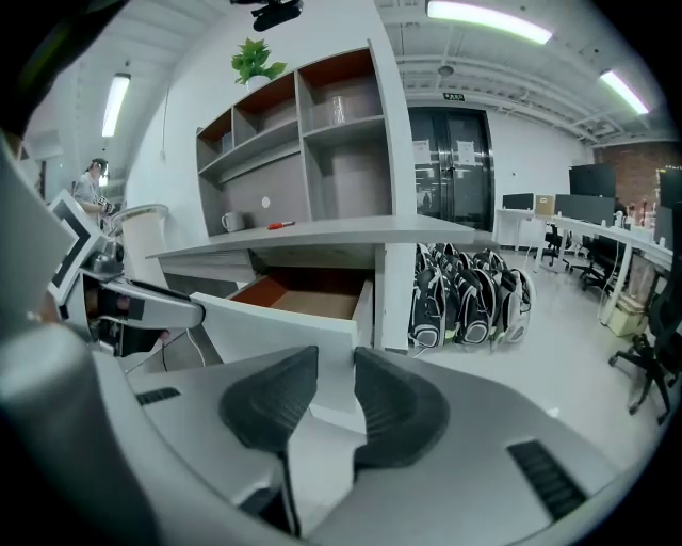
point column 279, row 131 depth from viewpoint (cm):
42.9
point column 447, row 300 distance to camera (cm):
72.2
point column 470, row 185 z distance from camera (cm):
230.0
point column 449, row 160 z distance from camera (cm):
227.1
farther of point column 369, row 288 and point column 256, row 287:
point column 256, row 287
point column 453, row 219 distance from lens (cm):
262.3
distance point column 369, row 288 to point column 453, row 219 (cm):
337.3
